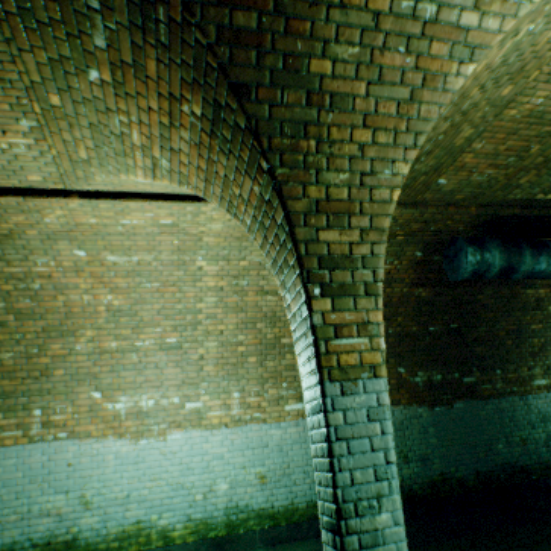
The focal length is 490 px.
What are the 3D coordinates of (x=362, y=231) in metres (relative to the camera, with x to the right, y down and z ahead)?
(0.60, -0.29, 3.32)

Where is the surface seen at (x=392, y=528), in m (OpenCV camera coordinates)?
(0.72, 1.57, 2.79)

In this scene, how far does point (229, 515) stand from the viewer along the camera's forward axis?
7.15m

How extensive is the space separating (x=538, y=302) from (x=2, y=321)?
904 cm

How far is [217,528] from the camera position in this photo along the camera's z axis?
7059 millimetres

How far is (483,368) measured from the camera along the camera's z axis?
344 inches

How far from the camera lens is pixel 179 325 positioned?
7.63m

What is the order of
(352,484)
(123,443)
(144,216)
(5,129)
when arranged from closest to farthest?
(352,484) → (5,129) → (144,216) → (123,443)

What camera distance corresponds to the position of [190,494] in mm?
7164

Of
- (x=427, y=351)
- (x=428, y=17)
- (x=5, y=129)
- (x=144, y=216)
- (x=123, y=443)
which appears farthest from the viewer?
(x=427, y=351)

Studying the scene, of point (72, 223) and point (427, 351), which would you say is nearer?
point (72, 223)

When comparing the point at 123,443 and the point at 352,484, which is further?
the point at 123,443

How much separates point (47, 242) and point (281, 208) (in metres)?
4.42

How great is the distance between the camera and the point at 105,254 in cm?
687

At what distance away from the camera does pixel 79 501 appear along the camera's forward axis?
6.89m

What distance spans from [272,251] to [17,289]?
474cm

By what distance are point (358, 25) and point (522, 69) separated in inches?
78.2

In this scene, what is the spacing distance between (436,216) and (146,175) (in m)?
3.88

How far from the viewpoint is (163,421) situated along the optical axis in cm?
744

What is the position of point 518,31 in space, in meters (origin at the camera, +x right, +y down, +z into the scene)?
(1.72, -1.70, 3.45)

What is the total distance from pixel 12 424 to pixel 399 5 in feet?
23.1

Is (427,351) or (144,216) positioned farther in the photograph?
(427,351)

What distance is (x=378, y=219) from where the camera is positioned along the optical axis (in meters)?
3.35
